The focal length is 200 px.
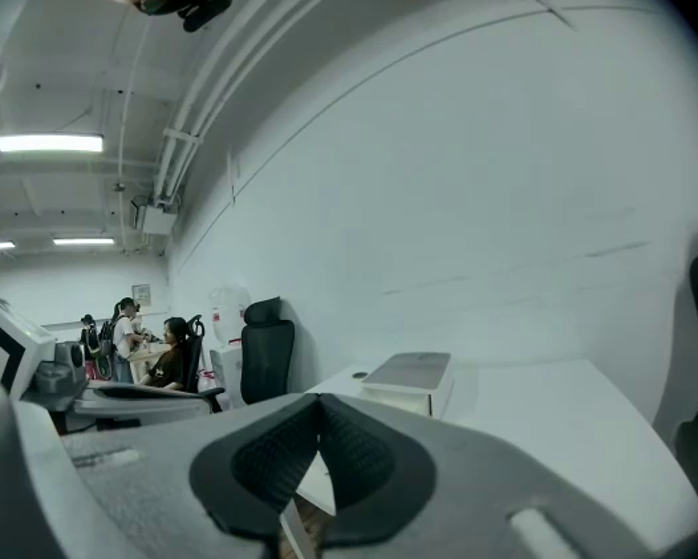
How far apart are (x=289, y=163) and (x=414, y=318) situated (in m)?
1.141

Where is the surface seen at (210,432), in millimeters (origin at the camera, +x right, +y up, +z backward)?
(-49, -56, -50)

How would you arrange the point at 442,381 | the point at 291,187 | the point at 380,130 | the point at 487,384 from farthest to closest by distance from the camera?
the point at 291,187 > the point at 380,130 > the point at 487,384 > the point at 442,381

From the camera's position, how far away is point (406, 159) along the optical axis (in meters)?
0.757

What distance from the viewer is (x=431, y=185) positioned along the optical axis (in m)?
0.712

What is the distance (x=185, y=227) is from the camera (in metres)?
2.588

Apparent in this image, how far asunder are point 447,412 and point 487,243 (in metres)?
0.528

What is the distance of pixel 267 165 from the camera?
4.209 ft

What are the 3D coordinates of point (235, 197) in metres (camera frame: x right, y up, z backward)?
(-0.990, 0.755, -1.551)

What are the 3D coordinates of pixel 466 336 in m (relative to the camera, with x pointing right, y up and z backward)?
(0.415, -0.193, -0.648)

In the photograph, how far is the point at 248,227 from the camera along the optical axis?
4.658ft

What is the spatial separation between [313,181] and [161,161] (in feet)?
7.474

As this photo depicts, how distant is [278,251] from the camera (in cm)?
120.9

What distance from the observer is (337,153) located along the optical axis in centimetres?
94.2

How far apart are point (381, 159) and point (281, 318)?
3.377 feet

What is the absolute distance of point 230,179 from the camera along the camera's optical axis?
1.595m

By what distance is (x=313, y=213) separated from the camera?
1.036 metres

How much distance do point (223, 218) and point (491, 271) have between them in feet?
6.821

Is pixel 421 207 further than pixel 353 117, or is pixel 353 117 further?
pixel 353 117

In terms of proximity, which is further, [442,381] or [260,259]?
[260,259]

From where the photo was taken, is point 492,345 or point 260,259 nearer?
point 492,345

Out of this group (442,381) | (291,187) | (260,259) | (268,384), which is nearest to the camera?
(442,381)

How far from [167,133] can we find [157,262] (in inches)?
161.38
